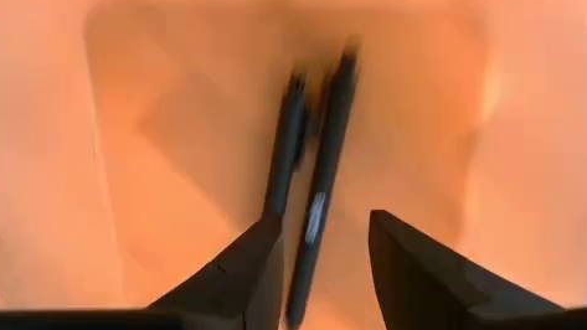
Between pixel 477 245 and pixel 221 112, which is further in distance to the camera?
pixel 477 245

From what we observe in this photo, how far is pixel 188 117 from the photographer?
17.4 centimetres

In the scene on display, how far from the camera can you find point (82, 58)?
6.52 inches

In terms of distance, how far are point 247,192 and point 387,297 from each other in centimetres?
10.5

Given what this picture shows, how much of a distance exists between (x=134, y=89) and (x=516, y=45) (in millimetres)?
160

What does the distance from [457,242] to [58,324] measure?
18.9 cm

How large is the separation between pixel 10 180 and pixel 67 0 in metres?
0.089

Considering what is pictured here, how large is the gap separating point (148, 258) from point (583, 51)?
0.706ft

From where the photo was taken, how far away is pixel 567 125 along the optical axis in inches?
6.81

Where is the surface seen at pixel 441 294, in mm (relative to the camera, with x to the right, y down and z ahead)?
(24, 21, 66)

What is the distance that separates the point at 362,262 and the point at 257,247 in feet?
0.423

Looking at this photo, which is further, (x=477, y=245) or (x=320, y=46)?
(x=477, y=245)

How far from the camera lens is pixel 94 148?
0.587 ft

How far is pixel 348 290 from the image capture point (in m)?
0.204

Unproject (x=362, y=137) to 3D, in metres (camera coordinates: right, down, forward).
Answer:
(0.030, -0.012, 0.176)

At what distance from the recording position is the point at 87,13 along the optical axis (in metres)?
0.159

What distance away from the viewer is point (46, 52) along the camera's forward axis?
0.165 metres

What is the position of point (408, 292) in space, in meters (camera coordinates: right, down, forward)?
(0.023, 0.025, 0.079)

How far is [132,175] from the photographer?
0.184m

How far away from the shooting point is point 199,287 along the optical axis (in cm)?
6.4
